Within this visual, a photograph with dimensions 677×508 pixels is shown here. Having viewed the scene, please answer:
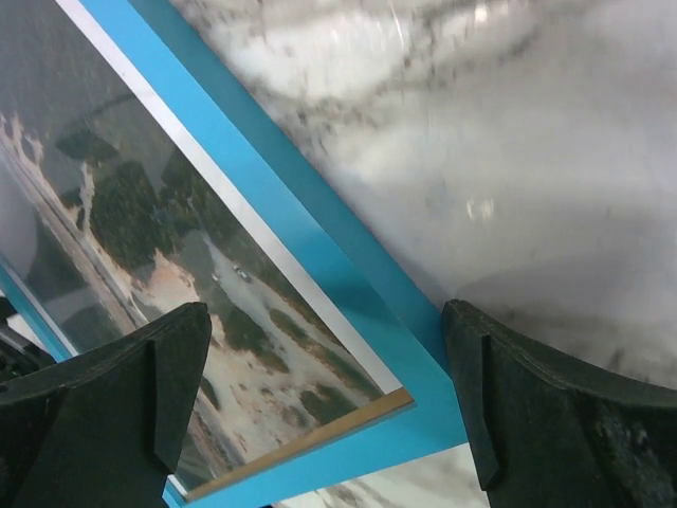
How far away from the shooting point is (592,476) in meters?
0.063

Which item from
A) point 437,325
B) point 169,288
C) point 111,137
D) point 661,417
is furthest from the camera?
point 169,288

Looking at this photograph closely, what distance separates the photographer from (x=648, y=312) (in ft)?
0.390

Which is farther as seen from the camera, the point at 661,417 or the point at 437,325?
the point at 437,325

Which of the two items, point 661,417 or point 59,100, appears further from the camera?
point 59,100

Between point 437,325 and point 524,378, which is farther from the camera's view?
point 437,325

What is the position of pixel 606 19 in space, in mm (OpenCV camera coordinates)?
(64, -57, 99)

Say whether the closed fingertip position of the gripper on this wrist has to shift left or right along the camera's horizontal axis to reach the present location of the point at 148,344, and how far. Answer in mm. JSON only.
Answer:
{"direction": "left", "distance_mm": 42}

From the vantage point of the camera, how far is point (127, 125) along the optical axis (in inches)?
7.95

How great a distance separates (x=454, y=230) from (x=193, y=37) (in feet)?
0.410

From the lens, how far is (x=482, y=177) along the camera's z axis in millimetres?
129

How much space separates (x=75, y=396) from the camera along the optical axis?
0.074 metres

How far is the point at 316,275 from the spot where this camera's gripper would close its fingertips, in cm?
1.4

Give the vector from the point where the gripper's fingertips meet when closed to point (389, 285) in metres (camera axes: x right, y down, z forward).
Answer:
(0.023, -0.009, -0.001)

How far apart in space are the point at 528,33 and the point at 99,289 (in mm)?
299

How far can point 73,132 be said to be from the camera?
0.762 feet

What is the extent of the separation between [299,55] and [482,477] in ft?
0.473

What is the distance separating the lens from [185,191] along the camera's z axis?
0.194 meters

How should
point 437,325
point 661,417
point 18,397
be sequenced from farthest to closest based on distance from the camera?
1. point 437,325
2. point 18,397
3. point 661,417

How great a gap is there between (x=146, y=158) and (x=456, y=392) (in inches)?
6.94

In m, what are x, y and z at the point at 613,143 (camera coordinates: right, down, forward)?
(0.072, -0.030, 0.108)

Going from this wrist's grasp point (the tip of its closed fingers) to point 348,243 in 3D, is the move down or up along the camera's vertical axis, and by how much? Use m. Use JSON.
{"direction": "up", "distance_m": 0.024}

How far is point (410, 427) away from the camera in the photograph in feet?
0.535

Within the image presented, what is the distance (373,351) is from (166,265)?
0.418 feet

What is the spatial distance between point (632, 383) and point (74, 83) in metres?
0.262

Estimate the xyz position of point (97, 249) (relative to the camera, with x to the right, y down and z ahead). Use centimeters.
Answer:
(-16.0, -0.5, 27.1)

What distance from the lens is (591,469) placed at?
6.2 centimetres
